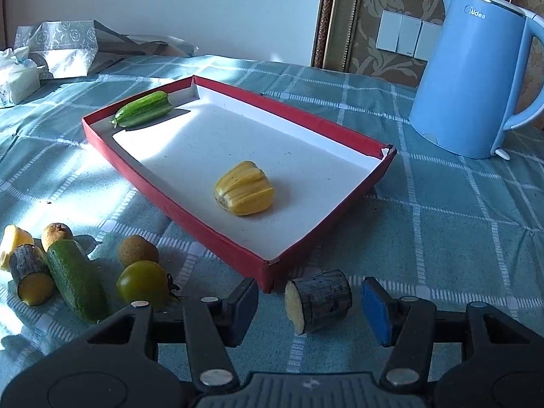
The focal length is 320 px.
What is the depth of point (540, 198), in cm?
36.2
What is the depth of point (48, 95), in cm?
43.2
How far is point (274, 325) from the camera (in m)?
0.198
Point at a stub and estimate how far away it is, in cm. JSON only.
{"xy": [319, 299], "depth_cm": 18.1}
